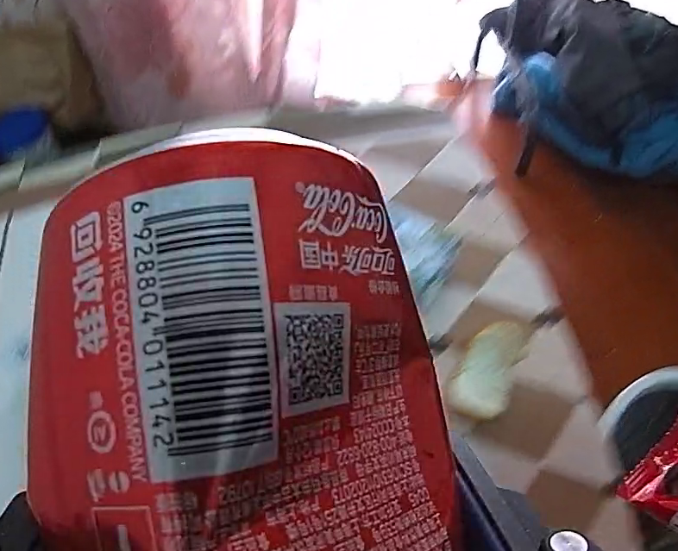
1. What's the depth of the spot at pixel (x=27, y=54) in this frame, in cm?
Depth: 90.4 cm.
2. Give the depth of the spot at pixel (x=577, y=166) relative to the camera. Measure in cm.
About 107.6 cm from the camera.
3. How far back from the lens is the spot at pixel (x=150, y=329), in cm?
It's about 7.0 cm away.
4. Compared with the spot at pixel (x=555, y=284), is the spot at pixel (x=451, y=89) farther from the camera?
Yes
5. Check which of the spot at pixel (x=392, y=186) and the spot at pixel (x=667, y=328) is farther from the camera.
The spot at pixel (x=667, y=328).
